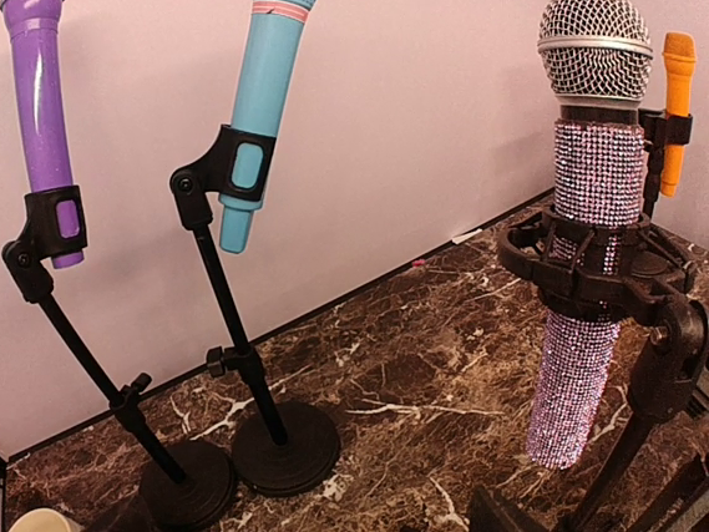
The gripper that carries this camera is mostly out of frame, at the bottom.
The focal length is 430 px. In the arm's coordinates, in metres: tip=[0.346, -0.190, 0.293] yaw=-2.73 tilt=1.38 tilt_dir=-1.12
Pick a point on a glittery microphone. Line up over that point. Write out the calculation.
Glittery microphone: pixel (593, 46)
Spot straight below the gripper: below the picture
Gap right in the picture ≈ 0.128 m
Gap up in the picture ≈ 0.102 m
Picture right, in the arm's axes = (cos(yaw), sin(yaw)) = (cos(-2.73), sin(-2.73)) = (-0.916, -0.400)
Picture up, in the arm's axes = (-sin(yaw), cos(yaw)) = (0.400, -0.916)
Move = gap right * picture right + gap up * picture up = 0.128 * (-0.916, -0.400) + 0.102 * (0.400, -0.916) = (-0.076, -0.145) m
New position = tip + move = (0.346, -0.190) + (-0.076, -0.145) = (0.270, -0.335) m
Distance to move = sqrt((-0.076)^2 + (-0.145)^2) = 0.164 m
Lined up before moving (within 0.02 m)? 0.164 >= 0.02, so no
